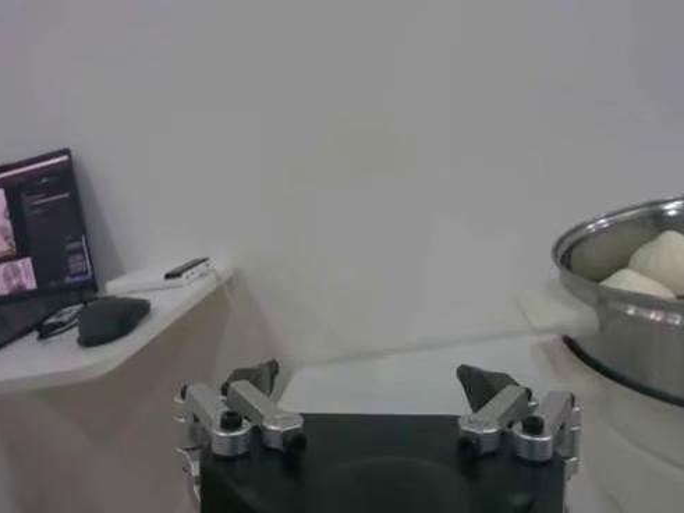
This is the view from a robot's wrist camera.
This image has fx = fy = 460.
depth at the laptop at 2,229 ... 82.4 cm
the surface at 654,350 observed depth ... 28.4 cm
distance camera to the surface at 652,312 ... 27.7 cm
